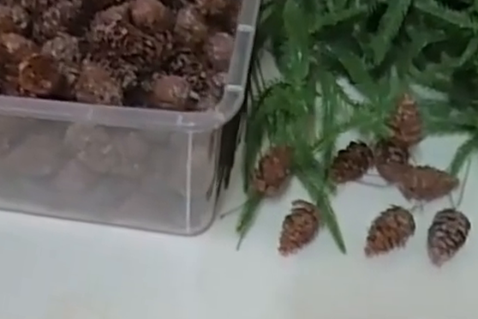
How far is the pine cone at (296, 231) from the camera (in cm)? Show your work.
Opposite edges: (303, 199), (284, 255)
True size ≈ 3.8 cm
Size in the image = √((303 - 284)² + (255 - 199)²) = 59 px
Focal length ≈ 650 px
Depth = focal length × true size / size in the image = 650 × 3.8 / 59 = 41.9 cm
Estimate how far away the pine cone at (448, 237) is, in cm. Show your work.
Opposite edges: (458, 210), (434, 264)
True size ≈ 3.7 cm
Size in the image = √((458 - 434)² + (264 - 210)²) = 59 px
Depth = focal length × true size / size in the image = 650 × 3.7 / 59 = 40.8 cm
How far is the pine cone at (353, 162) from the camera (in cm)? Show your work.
Opposite edges: (332, 163), (373, 163)
True size ≈ 2.8 cm
Size in the image = 373 - 332 = 41 px
Depth = focal length × true size / size in the image = 650 × 2.8 / 41 = 44.4 cm
